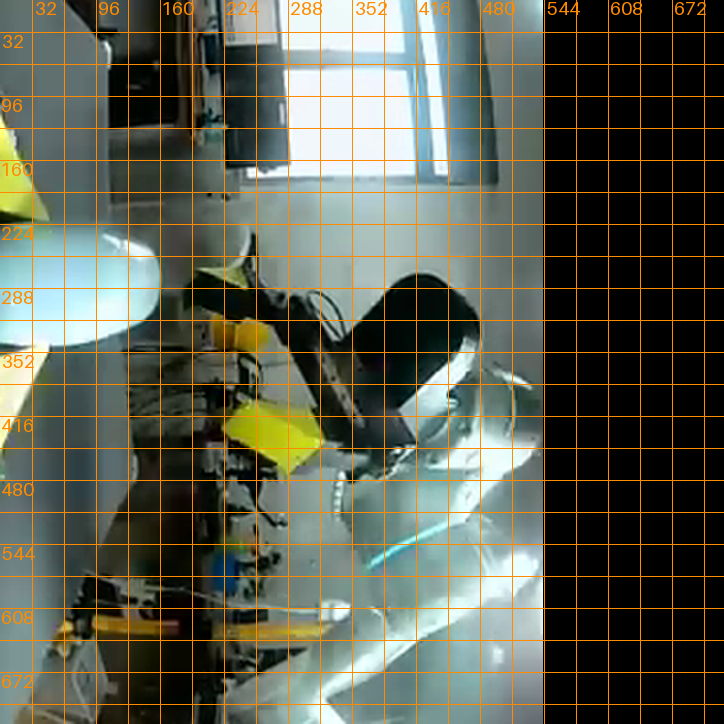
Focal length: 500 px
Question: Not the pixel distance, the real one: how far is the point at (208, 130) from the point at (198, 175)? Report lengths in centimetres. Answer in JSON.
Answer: {"answer_cm": 40}

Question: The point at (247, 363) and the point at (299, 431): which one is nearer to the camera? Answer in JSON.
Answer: {"answer": "point at (299, 431)"}

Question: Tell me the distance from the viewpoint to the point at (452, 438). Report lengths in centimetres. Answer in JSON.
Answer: {"answer_cm": 34}

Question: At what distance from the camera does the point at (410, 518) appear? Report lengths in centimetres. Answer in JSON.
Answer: {"answer_cm": 40}

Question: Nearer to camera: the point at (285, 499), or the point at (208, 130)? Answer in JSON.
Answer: {"answer": "point at (208, 130)"}

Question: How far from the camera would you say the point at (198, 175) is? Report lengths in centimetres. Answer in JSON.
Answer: {"answer_cm": 255}

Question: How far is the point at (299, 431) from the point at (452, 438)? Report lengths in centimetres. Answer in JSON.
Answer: {"answer_cm": 18}

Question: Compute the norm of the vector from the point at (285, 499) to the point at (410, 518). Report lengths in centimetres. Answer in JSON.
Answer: {"answer_cm": 281}

